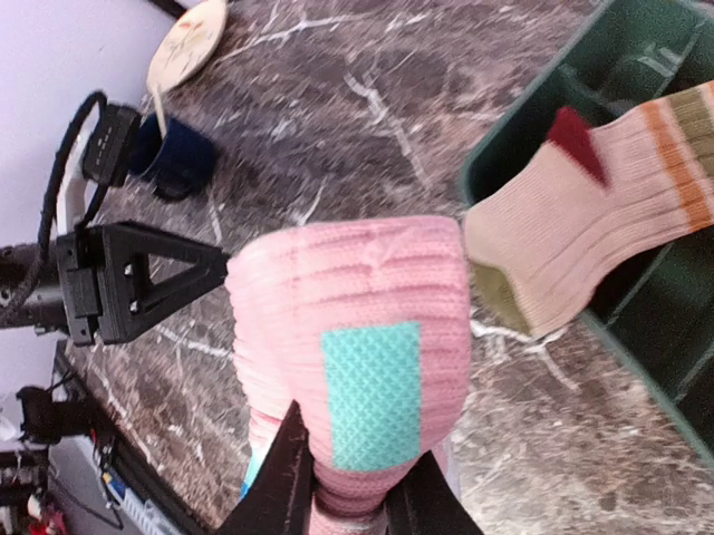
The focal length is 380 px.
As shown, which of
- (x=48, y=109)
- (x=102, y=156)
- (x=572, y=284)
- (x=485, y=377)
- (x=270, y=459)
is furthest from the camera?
(x=48, y=109)

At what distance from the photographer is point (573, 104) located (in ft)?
0.69

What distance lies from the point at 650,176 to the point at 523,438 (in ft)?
0.65

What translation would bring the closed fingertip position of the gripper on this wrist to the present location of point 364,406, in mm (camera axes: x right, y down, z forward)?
(2, -8, -23)

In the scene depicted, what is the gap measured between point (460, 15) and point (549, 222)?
27.1 centimetres

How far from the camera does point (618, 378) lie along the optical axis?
215mm

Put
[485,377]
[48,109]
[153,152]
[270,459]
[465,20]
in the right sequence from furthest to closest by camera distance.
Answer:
[48,109] > [153,152] > [465,20] > [485,377] > [270,459]

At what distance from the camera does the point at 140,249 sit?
0.634 feet

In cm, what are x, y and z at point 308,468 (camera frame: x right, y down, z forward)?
(-0.7, 3.5, 6.1)

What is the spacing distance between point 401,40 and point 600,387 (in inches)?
14.45

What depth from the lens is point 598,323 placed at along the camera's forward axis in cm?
16.5

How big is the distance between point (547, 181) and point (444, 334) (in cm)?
17.3

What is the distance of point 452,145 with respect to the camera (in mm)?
305

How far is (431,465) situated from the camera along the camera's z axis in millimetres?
63

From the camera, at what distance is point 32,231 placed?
0.53 m

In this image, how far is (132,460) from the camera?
17.43 inches

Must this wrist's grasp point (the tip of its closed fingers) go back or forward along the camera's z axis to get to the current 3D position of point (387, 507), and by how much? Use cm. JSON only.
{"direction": "back", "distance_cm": 1.7}

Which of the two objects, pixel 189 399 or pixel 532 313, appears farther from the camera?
pixel 189 399

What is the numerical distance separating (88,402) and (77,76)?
57.7 cm

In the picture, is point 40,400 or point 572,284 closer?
point 572,284

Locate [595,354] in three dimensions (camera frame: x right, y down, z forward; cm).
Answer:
(17.6, 6.1, 22.7)

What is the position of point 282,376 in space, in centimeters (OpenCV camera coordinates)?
(-1.2, 2.1, 7.1)

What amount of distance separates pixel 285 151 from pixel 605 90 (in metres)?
0.32

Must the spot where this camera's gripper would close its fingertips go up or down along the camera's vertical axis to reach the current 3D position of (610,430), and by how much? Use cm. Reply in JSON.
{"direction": "down", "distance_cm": 8.5}

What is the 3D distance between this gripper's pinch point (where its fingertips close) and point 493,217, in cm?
15.0

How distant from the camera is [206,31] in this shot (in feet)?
1.69
